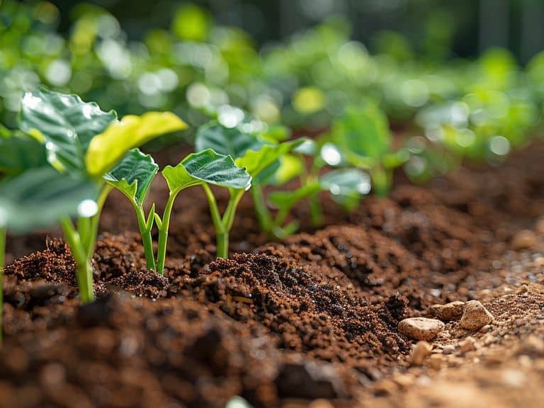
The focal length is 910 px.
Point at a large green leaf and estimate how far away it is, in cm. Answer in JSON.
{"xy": [18, 198], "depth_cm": 41.1}
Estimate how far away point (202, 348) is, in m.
0.430
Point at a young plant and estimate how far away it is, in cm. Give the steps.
Position in the image: (87, 156)
Opposite edges: (86, 103), (90, 299)
Span in the image = √((90 - 86)² + (299 - 103)²) = 196 px
True span ≈ 10.3 cm
Distance = focal length × true span / span in the image = 910 × 10.3 / 196 = 47.8 cm
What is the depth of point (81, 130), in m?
0.488
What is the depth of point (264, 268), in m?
0.556
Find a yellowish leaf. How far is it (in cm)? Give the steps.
Position in the image: (128, 138)
Opposite edges: (85, 161), (174, 114)
Span in the image = √((174 - 85)² + (161 - 114)²) = 101 px
True span ≈ 5.1 cm
Distance = focal length × true span / span in the image = 910 × 5.1 / 101 = 46.0 cm
